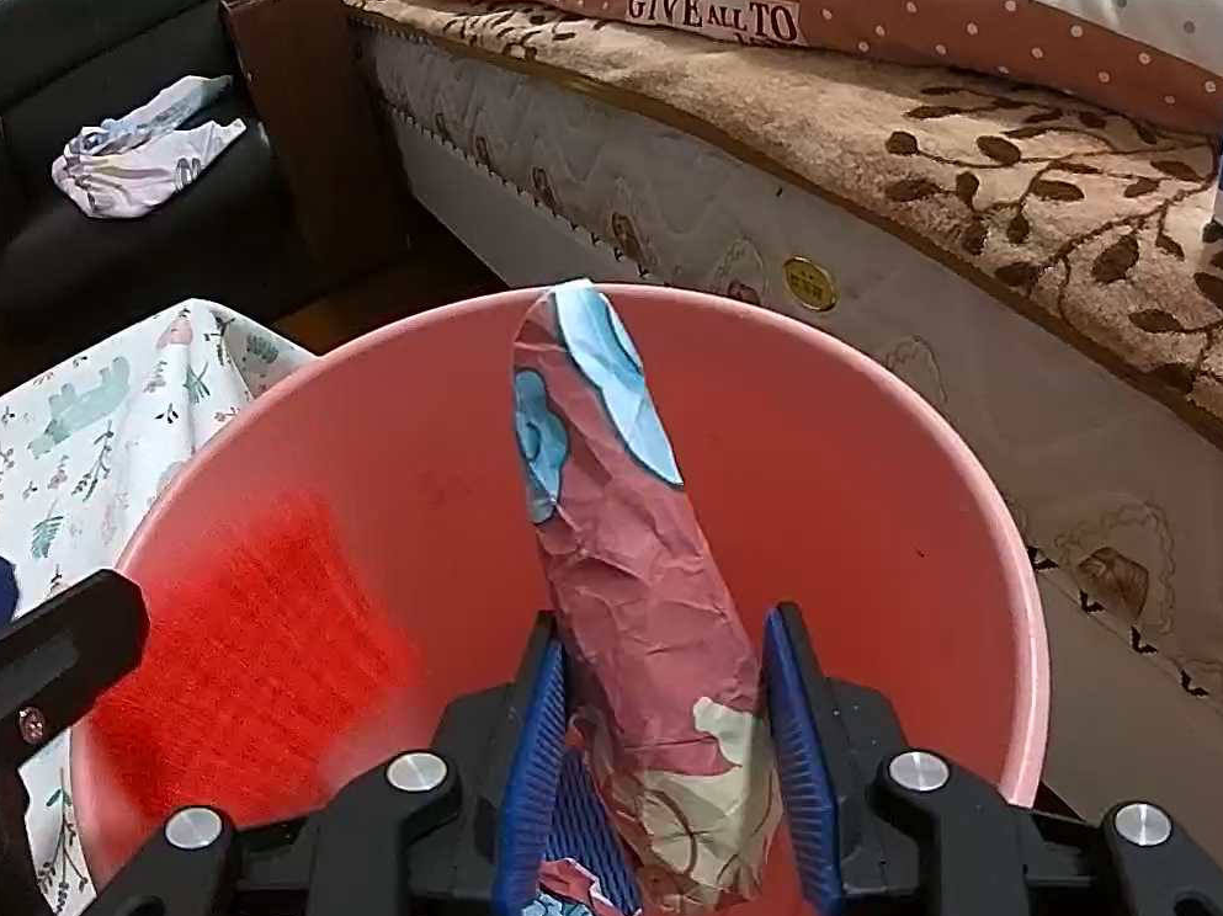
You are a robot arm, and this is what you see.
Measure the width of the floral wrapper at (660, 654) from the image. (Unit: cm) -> 2.5 cm
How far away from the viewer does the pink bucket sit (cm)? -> 20.6 cm
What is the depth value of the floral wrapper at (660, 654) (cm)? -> 10.7 cm
